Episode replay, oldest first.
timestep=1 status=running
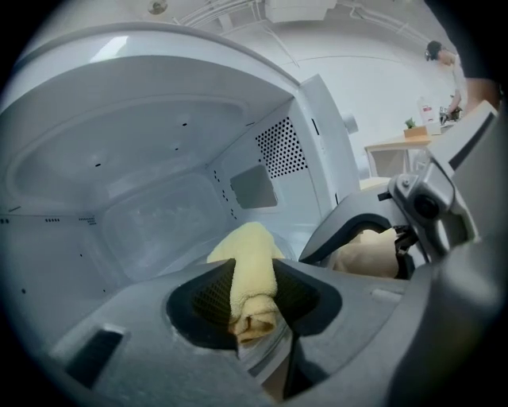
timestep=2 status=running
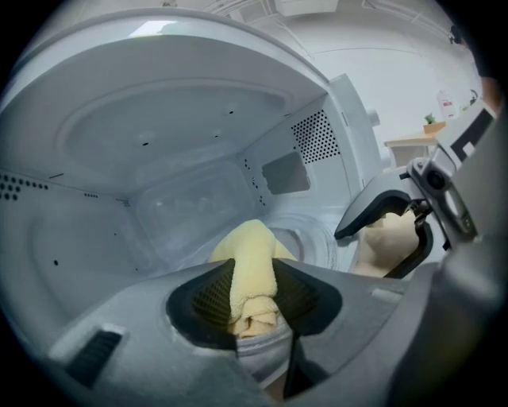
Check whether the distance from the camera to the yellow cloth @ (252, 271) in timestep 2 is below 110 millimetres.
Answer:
Yes
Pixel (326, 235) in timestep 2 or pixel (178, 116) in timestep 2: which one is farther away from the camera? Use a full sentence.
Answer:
Of pixel (326, 235) in timestep 2 and pixel (178, 116) in timestep 2, the more remote from the camera is pixel (326, 235) in timestep 2.
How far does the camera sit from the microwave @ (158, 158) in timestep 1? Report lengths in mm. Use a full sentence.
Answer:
The camera is separated from the microwave @ (158, 158) in timestep 1 by 154 millimetres.
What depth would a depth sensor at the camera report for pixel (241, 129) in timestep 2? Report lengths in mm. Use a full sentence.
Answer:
Pixel (241, 129) in timestep 2 is at a depth of 189 millimetres.
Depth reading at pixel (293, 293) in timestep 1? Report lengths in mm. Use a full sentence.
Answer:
Pixel (293, 293) in timestep 1 is at a depth of 66 millimetres.
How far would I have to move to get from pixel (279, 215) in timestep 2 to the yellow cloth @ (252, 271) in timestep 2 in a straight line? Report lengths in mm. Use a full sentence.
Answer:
The distance of pixel (279, 215) in timestep 2 from the yellow cloth @ (252, 271) in timestep 2 is about 196 millimetres.
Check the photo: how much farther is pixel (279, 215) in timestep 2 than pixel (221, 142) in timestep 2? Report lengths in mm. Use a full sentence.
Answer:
Pixel (279, 215) in timestep 2 sits deeper in the scene than pixel (221, 142) in timestep 2, by 55 millimetres.
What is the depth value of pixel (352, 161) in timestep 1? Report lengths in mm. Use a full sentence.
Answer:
Pixel (352, 161) in timestep 1 sits 123 millimetres from the camera.
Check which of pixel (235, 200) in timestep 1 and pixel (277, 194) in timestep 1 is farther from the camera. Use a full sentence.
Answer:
Comparing how far pixel (235, 200) in timestep 1 and pixel (277, 194) in timestep 1 are from the camera, the farther is pixel (235, 200) in timestep 1.
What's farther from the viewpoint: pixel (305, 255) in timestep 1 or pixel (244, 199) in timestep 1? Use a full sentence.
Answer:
Of pixel (305, 255) in timestep 1 and pixel (244, 199) in timestep 1, the more distant from the viewpoint is pixel (244, 199) in timestep 1.
